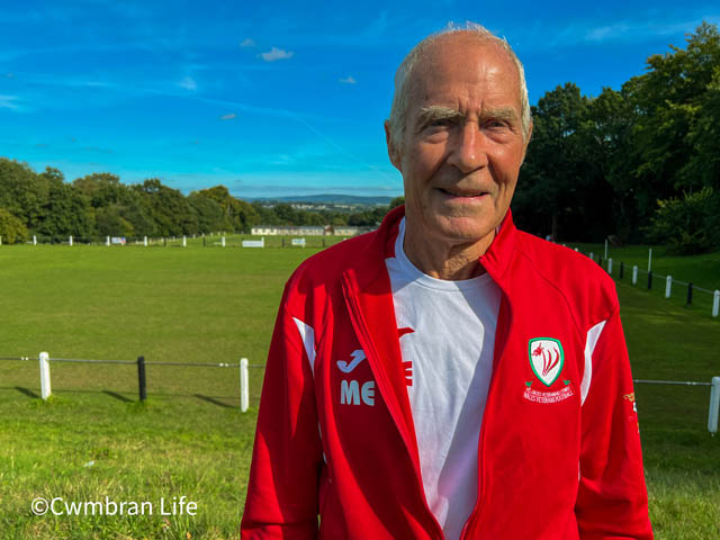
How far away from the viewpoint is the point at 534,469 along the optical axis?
1578 mm

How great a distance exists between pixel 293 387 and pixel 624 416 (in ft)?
3.48

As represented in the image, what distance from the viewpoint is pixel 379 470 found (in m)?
1.61

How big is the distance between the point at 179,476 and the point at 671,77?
49.3 metres

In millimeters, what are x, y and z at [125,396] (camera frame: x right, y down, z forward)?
(-4323, 2333, 9617)

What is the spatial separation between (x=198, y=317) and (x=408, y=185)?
53.7 ft

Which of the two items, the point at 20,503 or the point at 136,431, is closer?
the point at 20,503

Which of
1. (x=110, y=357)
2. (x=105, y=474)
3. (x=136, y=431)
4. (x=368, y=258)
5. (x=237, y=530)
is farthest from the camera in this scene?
(x=110, y=357)

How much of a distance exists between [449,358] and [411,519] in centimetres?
49

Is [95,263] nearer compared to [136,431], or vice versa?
[136,431]

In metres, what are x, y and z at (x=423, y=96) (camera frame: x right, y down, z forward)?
(0.18, -0.50, 1.51)

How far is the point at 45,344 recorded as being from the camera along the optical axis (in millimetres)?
13312

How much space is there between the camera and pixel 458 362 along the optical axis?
164cm

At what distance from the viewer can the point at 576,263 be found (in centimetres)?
170

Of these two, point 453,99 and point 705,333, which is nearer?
point 453,99

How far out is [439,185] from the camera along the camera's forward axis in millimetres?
1537

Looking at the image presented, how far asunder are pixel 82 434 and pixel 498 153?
819 centimetres

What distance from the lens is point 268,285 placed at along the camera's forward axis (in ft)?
82.1

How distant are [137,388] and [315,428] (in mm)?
9382

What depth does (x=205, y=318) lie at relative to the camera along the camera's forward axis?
55.1 ft

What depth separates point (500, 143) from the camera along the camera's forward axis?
1538mm

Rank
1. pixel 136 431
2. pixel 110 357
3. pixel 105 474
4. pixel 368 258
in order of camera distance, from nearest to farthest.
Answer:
pixel 368 258 → pixel 105 474 → pixel 136 431 → pixel 110 357

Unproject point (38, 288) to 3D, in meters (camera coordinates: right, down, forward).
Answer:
(-14.13, 0.82, 22.95)
